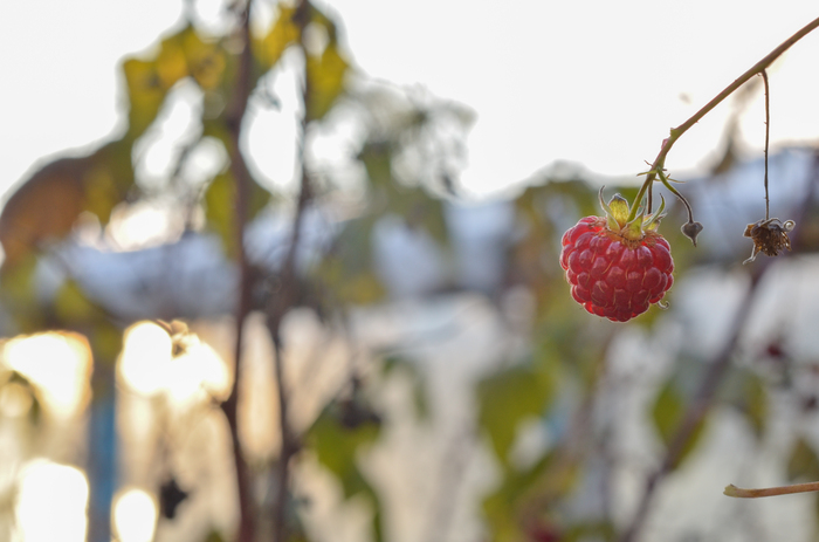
Distance of the dried flower bud located at x=769, y=237 from the lens? -> The camera sees the dried flower bud located at x=769, y=237 at a depth of 17.5 centimeters.
how long is the dried flower bud located at x=769, y=237 actually, not in the image -> End to end, the dried flower bud located at x=769, y=237 spans about 1.0 centimeters.
how long is the thin brown branch located at x=766, y=138 -> The longest side of the thin brown branch located at x=766, y=138 is approximately 2.1 centimeters.
Can you tell how far the ripe raspberry fruit is from the camera? -> The ripe raspberry fruit lies at roughly 19.0 centimeters from the camera.
From this photo, how wide is the ripe raspberry fruit? -> Measured across, the ripe raspberry fruit comes to 1.8 centimeters.
How far back from the lens is the thin brown branch located at x=766, y=138? -> The depth of the thin brown branch located at x=766, y=138 is 16.0 centimeters.
